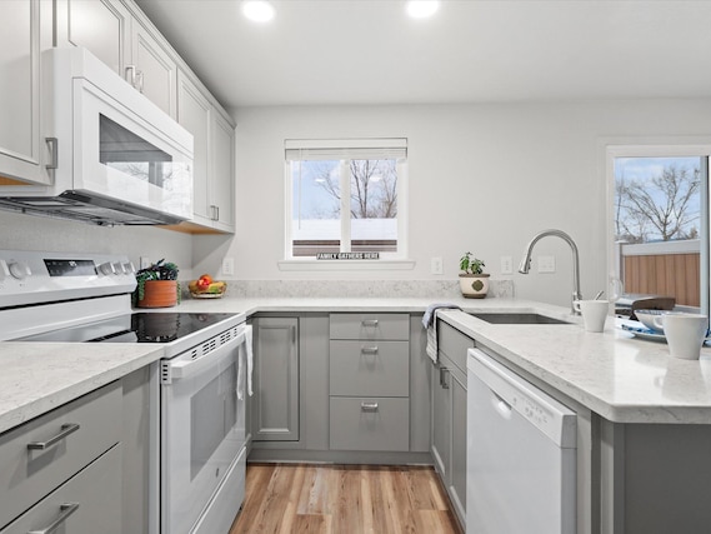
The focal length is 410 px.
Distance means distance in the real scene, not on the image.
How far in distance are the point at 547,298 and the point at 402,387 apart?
4.34ft

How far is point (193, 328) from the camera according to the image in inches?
57.8

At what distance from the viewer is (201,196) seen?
2280 mm

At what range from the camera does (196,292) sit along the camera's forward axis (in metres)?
2.57

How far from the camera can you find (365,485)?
6.85 feet

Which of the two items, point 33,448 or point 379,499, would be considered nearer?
point 33,448

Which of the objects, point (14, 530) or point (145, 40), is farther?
point (145, 40)

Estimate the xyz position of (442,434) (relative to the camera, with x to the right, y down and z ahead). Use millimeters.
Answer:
(419, 805, 1976)

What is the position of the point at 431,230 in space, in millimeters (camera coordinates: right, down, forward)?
(532, -254, 2879)

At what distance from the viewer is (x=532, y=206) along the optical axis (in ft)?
9.47

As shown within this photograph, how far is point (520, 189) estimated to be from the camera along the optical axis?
9.47ft

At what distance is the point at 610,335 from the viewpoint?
132 cm

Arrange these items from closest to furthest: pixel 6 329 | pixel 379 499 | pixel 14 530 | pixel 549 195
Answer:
1. pixel 14 530
2. pixel 6 329
3. pixel 379 499
4. pixel 549 195

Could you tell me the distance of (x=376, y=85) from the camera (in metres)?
2.57

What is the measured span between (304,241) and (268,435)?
1326mm

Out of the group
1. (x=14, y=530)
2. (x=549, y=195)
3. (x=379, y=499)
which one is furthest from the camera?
(x=549, y=195)

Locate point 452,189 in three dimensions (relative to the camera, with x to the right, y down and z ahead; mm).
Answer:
(682, -544, 2885)

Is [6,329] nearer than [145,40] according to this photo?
Yes

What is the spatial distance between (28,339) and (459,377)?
1.53 metres

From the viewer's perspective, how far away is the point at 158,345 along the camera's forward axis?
115 centimetres

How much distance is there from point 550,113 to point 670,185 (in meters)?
1.00

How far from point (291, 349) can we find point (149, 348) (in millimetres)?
1226

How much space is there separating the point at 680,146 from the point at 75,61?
3509mm
